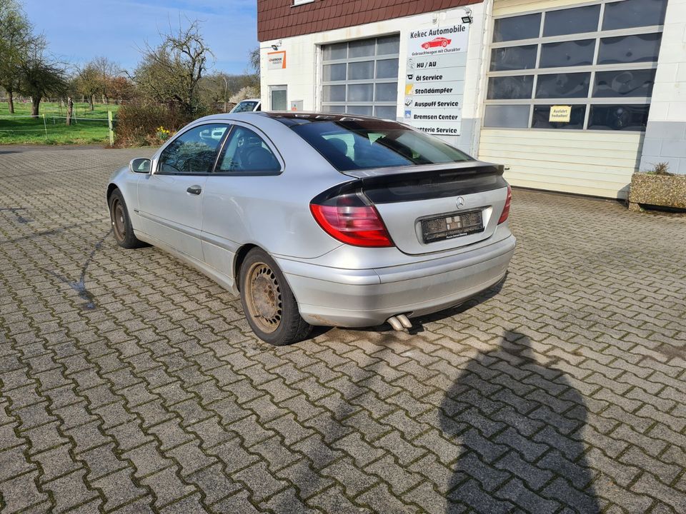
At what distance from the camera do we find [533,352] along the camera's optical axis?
377 centimetres

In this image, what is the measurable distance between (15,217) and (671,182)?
10206 mm

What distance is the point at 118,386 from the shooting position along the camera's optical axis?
10.5 feet

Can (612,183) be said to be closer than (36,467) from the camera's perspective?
No

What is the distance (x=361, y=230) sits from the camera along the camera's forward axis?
123 inches

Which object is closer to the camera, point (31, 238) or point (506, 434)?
point (506, 434)

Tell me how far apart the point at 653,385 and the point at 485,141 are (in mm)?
9641

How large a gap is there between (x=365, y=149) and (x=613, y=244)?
4.71 m

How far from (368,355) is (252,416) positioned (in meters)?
1.02

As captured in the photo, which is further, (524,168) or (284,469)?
(524,168)

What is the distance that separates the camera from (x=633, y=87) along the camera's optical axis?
9820mm

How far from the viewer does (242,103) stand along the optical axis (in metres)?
21.8

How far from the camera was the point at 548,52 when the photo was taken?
10.9m

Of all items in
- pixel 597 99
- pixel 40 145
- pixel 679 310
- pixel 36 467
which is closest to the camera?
pixel 36 467

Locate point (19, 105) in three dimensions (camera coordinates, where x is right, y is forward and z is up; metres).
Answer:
(-36.64, 61.09, 17.20)

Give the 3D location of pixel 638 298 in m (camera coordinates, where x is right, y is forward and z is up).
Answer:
(2.69, 4.91, -0.38)

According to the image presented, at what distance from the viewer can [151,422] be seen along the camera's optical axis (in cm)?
285

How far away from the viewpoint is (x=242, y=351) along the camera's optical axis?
369 centimetres

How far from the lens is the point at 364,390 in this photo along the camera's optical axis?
3215 mm

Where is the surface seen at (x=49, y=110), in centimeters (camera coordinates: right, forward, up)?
(-2871, 5278, 1437)

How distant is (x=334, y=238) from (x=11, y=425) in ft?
6.45

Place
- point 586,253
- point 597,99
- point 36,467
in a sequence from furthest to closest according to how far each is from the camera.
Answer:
point 597,99 > point 586,253 > point 36,467

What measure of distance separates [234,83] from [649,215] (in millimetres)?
46639
